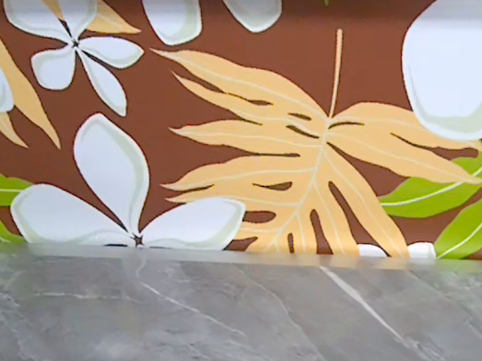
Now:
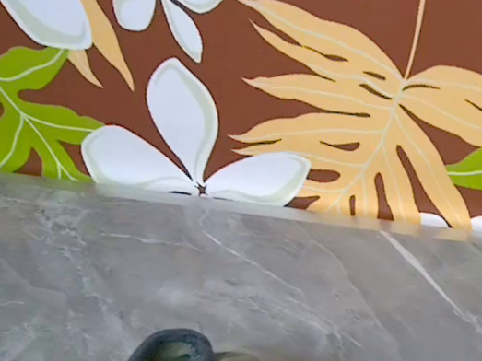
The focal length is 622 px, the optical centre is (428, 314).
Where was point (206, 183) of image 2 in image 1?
[142, 233]
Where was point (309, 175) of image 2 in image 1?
[245, 217]
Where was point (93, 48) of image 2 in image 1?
[15, 109]
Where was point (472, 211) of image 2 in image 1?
[408, 239]
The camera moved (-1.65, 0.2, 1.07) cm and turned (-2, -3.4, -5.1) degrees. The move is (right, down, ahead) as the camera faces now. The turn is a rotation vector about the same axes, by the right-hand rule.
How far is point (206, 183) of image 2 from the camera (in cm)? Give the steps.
Same point in image 1: (142, 233)
Lens distortion: small, but non-square pixels can throw off triangulation
Depth ≈ 57.6 cm
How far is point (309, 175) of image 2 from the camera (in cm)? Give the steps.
Same point in image 1: (245, 217)
Lens distortion: small, but non-square pixels can throw off triangulation
Depth ≈ 54.5 cm
